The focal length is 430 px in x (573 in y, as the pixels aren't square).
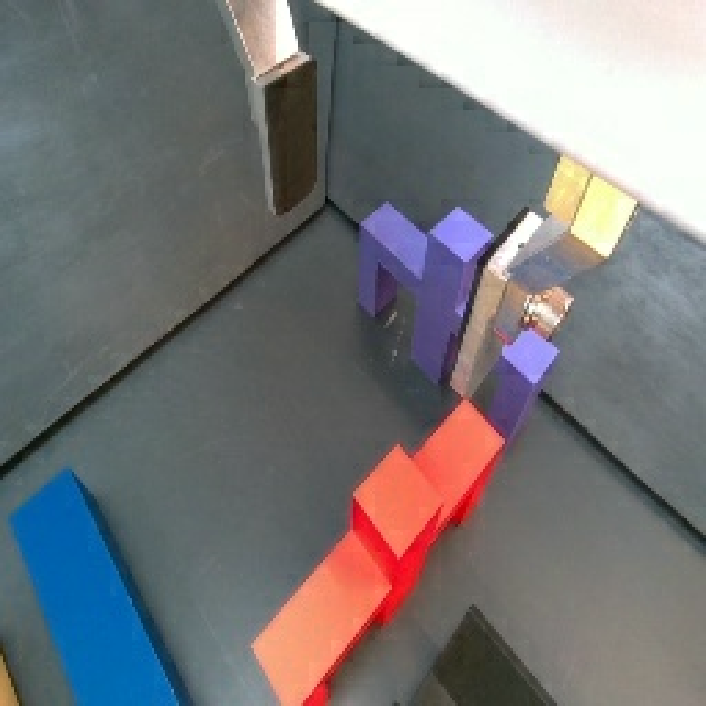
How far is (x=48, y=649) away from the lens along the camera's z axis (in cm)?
25.7

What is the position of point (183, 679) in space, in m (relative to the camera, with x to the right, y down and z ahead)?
(-0.094, 0.142, 0.250)

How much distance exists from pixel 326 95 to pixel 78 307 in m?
0.27

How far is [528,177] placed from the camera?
13.19 inches

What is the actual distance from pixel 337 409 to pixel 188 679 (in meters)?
0.16

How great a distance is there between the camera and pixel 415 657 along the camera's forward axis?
0.26m

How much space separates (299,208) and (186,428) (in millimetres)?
191

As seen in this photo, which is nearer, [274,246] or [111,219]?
[111,219]

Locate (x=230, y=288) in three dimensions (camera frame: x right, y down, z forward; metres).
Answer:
(-0.104, -0.046, 0.393)

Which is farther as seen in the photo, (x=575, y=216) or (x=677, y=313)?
(x=677, y=313)

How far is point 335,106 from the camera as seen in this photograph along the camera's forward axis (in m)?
0.43

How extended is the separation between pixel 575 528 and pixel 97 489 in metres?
0.33

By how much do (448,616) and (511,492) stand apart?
0.267 ft

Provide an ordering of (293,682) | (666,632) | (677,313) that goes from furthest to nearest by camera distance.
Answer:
(677,313), (666,632), (293,682)

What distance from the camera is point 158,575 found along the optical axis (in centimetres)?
27.7

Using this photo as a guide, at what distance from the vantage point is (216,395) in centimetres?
34.0

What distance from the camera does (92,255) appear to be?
12.88 inches

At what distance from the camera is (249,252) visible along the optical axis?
0.40 m

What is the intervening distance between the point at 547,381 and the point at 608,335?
4.9 centimetres

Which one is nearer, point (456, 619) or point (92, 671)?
point (92, 671)

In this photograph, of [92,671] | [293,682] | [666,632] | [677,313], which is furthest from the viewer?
[677,313]

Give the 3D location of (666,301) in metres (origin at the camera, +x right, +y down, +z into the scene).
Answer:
(0.217, -0.027, 0.288)

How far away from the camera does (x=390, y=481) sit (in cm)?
20.0
